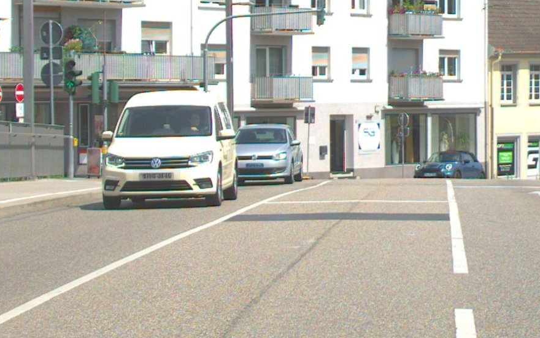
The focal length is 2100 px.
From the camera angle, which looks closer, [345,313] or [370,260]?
[345,313]

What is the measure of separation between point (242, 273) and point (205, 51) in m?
63.1

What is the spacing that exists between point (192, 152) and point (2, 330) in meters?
18.6

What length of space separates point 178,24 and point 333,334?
219 ft

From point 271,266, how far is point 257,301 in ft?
10.4

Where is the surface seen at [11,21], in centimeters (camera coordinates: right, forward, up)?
(-881, 7224, 499)

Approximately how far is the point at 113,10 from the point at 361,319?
208 ft

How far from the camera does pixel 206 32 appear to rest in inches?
3145

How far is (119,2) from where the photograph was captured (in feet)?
250

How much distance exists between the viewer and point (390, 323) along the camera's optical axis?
13045 millimetres

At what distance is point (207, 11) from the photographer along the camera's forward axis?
79874 millimetres

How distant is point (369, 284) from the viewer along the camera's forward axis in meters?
16.0

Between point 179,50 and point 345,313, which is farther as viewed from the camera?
point 179,50

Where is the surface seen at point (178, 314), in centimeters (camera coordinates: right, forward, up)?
(-59, 1380, -94)

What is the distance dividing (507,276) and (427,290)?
1.52 metres

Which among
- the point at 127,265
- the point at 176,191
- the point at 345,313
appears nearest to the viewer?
the point at 345,313

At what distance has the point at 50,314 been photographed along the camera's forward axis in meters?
14.0

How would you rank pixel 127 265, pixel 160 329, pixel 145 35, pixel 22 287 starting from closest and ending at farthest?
pixel 160 329, pixel 22 287, pixel 127 265, pixel 145 35

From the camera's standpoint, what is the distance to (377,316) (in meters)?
13.5

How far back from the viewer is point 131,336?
12.6 m

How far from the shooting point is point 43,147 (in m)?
47.6

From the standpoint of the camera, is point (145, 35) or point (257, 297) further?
point (145, 35)

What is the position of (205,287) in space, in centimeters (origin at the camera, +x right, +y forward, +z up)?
(-48, 1598, -89)
